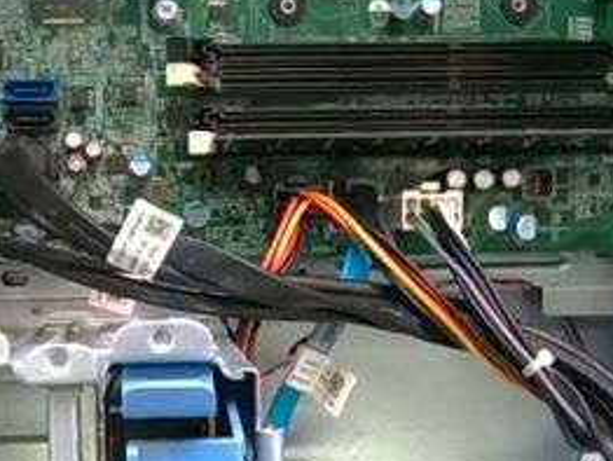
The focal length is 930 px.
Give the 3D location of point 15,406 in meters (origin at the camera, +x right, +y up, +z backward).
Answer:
(-0.099, -0.059, -0.301)

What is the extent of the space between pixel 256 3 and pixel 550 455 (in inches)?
7.31

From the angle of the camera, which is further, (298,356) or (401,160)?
(401,160)

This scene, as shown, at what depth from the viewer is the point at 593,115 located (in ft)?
1.024

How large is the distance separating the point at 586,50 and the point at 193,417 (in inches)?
8.11

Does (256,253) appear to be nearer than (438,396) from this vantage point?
Yes

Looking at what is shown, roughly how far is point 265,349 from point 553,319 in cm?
11.1

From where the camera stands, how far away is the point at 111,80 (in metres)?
0.296

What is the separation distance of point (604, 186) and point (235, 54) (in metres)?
0.129

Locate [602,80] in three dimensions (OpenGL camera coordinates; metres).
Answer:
(0.093, 0.047, -0.315)

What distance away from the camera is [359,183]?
297 millimetres

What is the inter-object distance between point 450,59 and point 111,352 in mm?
185

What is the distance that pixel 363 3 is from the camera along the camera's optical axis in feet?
1.017

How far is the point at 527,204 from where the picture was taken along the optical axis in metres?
0.316

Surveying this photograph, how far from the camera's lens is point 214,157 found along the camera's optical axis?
11.78 inches

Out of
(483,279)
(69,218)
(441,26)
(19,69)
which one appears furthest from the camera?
(441,26)

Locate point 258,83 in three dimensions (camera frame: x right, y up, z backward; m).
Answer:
(-0.016, 0.045, -0.295)

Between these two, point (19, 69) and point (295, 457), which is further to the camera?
point (295, 457)

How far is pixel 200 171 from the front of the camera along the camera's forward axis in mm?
299

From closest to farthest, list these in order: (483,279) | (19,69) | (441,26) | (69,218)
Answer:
(69,218) < (483,279) < (19,69) < (441,26)

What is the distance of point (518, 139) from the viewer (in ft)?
1.009

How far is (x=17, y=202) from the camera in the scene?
0.789 feet

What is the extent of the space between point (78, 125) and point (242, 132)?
0.173 feet
